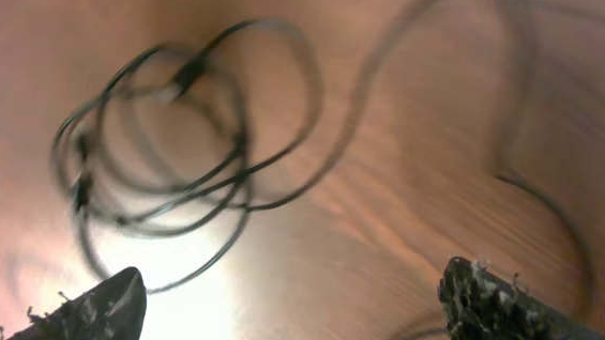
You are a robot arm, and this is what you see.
1. What is the Euclidean distance between the spot at pixel <8, 45> and the spot at pixel <187, 20> (meters)?
Roughly 0.184 meters.
2. Of the spot at pixel <448, 303> and the spot at pixel <412, 112>, which one is farther from the camera?
My answer is the spot at pixel <412, 112>.
3. Distance from camera: which is greater, the spot at pixel <474, 278> or the spot at pixel <187, 20>?
My answer is the spot at pixel <187, 20>.
4. Work out how far the spot at pixel <8, 45> is from the camera's viewpoint. (in meters)
0.327 meters, roughly.
5. Tell me the distance from the viewpoint to the spot at pixel <368, 32>. (in meters)
0.322 meters.
6. How far back from the lens is the spot at pixel <33, 108> (meters)?
Maybe 0.322 meters.
